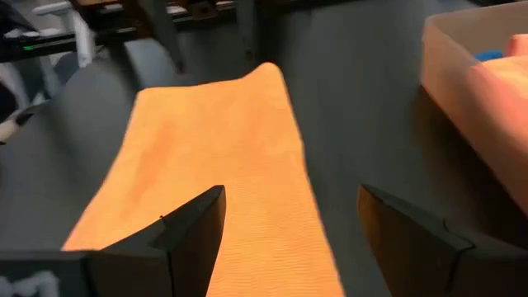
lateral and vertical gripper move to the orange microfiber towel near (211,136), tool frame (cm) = 6.8 to the left / 3.3 down
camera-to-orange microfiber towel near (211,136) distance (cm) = 29.3
